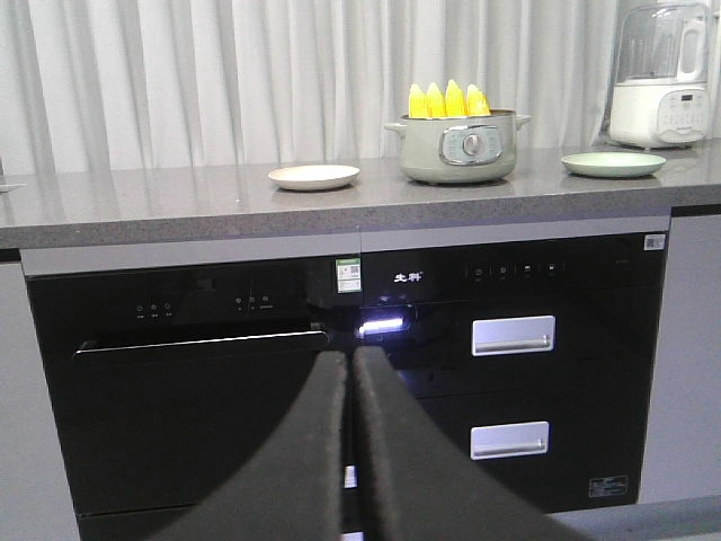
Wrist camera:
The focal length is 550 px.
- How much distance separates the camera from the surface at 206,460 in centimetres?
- Its depth is about 111.0 cm.
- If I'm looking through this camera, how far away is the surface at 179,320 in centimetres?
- 102.7 cm from the camera.
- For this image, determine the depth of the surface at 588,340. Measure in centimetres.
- It's roughly 111.7 cm from the lens.
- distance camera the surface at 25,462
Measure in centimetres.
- Looks like 107.0 cm.
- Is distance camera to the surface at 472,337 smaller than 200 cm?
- Yes
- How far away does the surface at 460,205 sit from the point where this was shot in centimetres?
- The camera is 100.2 cm from the surface at 460,205.
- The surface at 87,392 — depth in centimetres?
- About 103.8 cm from the camera.
